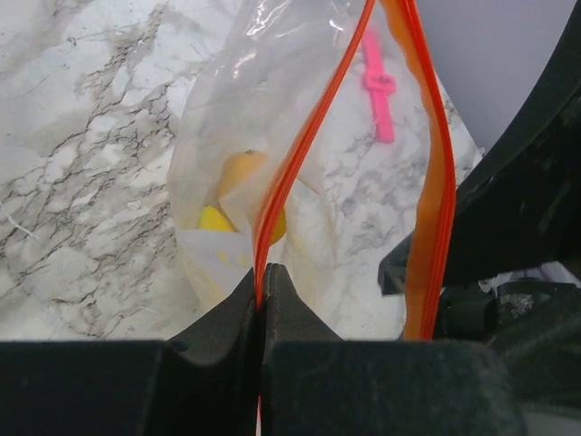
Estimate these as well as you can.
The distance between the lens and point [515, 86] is 0.577 m.
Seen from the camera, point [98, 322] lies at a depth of 0.289 m.
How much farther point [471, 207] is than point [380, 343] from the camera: 0.107 m.
